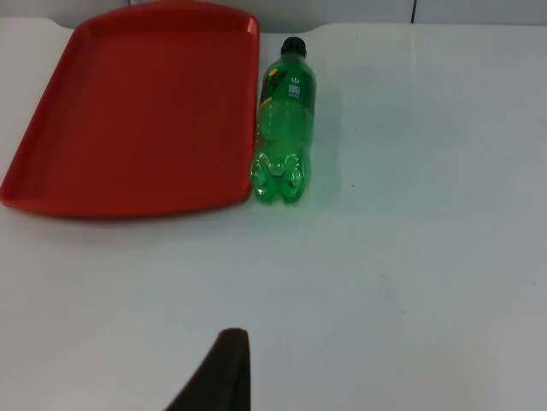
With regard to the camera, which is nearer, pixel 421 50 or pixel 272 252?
pixel 272 252

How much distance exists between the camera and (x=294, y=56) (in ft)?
1.98

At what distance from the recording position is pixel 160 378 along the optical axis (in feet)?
1.33

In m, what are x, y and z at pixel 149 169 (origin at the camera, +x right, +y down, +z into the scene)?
(-0.132, -0.055, 0.557)

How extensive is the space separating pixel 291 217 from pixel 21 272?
0.830 feet

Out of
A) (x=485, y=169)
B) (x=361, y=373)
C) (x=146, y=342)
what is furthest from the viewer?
(x=485, y=169)

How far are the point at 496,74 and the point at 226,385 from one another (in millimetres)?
641

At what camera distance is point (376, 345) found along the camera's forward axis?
0.41 m

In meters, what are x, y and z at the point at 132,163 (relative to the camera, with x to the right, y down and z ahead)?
(-0.151, -0.061, 0.563)

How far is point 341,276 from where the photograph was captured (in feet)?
1.50

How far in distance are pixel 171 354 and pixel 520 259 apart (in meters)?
0.31

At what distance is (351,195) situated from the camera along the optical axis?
0.52 meters

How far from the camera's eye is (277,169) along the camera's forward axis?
1.578 feet

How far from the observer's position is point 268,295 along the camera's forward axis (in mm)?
449

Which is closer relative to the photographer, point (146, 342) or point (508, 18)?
point (146, 342)

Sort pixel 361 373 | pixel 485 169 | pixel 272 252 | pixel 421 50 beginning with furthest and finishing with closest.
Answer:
pixel 421 50
pixel 485 169
pixel 272 252
pixel 361 373

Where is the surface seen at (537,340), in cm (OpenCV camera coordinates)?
(20.6, 9.3, 41.0)

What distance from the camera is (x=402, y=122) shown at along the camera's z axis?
23.05 inches

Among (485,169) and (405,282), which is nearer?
(405,282)

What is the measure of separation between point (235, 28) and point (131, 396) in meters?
0.51

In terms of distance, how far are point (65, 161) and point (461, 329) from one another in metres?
0.43

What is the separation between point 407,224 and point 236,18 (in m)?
0.40

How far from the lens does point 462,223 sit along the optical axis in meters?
0.49
